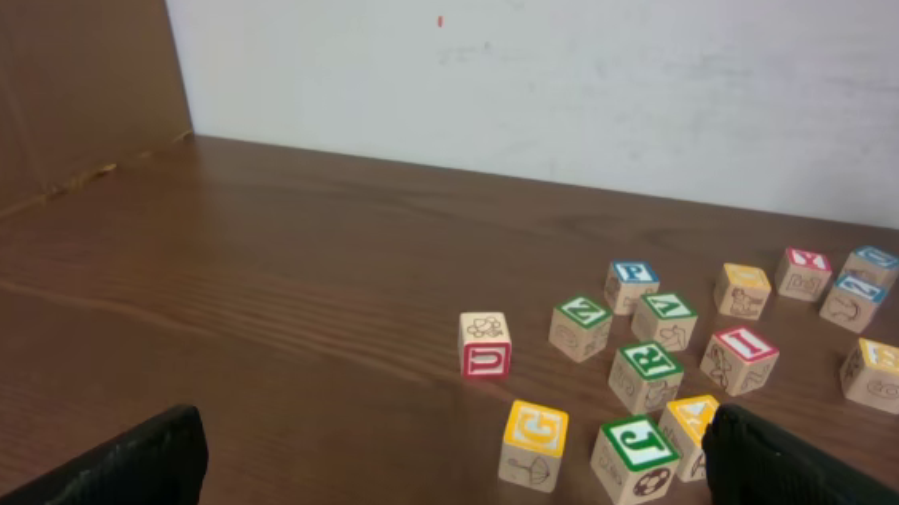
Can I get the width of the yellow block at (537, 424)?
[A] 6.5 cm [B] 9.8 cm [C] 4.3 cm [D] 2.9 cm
[D]

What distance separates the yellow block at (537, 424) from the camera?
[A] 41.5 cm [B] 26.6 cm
[B]

